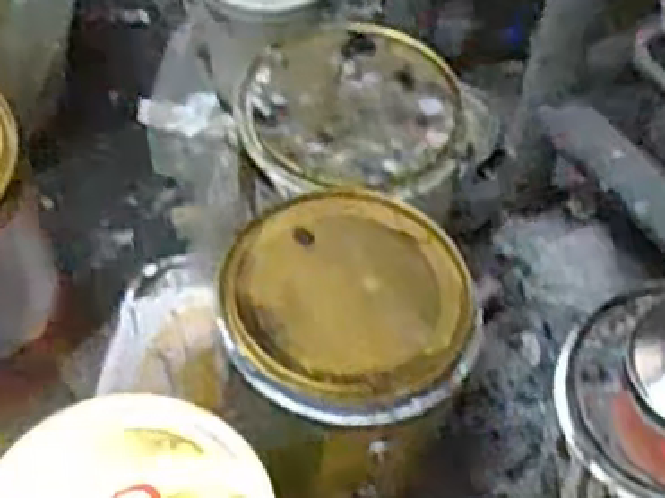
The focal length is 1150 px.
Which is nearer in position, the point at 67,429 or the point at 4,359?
the point at 67,429

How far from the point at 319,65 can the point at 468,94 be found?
26.8 centimetres

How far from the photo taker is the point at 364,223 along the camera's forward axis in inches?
29.33

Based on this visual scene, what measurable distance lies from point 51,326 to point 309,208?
0.282 meters

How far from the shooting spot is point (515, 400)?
0.930 meters

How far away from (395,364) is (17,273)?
0.320m

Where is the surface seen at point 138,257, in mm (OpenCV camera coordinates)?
(-165, 8, 990)

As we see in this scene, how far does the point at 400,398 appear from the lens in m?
0.670

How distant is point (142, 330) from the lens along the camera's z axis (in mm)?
861

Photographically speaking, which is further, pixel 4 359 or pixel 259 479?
pixel 4 359

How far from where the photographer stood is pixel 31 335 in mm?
864

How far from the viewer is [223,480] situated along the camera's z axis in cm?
63.2

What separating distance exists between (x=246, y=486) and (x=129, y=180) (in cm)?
44.0

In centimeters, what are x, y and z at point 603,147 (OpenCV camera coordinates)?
(20.6, -7.6, 88.8)

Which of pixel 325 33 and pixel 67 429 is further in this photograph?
pixel 325 33

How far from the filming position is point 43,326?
0.876 meters

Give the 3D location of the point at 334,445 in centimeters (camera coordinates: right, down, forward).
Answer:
(0.1, 13.7, 79.6)

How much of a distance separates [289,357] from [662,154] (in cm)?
35.0

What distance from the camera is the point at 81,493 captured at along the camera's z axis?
2.067 feet

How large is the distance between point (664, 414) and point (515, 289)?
1.214 ft

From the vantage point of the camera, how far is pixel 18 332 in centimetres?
85.5
